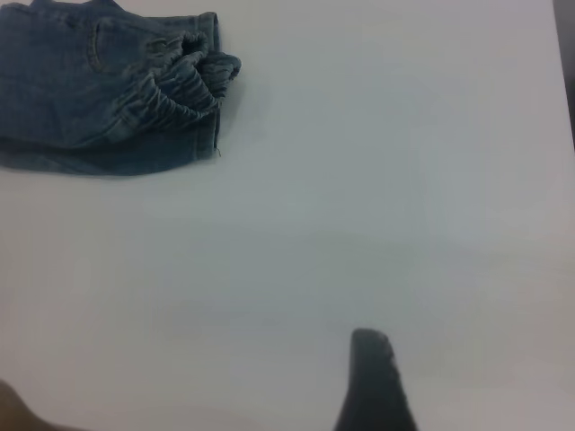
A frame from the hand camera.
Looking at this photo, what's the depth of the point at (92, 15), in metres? about 0.588 metres
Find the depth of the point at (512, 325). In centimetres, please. about 43.7 centimetres
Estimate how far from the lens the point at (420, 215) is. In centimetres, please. about 49.2 centimetres
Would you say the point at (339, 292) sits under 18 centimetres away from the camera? nope
